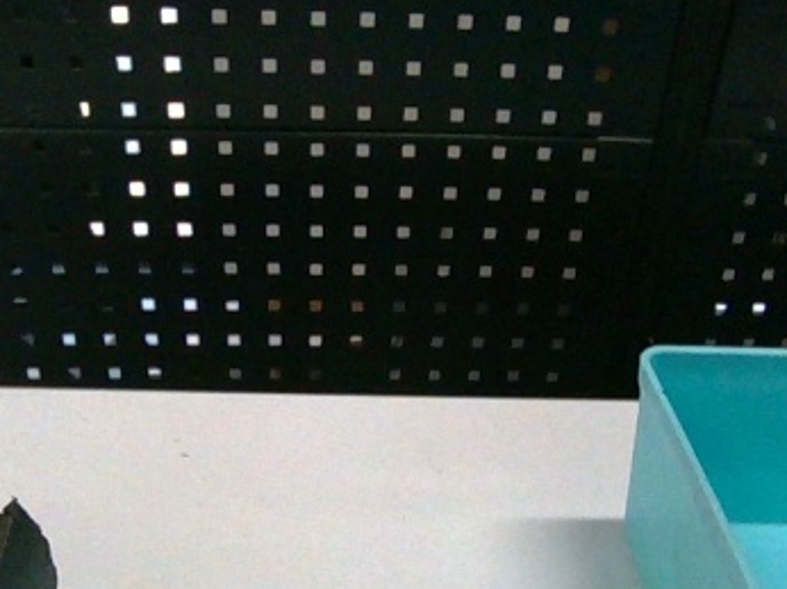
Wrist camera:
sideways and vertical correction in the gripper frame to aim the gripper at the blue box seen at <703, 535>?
12.1 centimetres right, 16.5 centimetres down
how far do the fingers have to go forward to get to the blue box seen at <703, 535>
approx. 18.5 centimetres
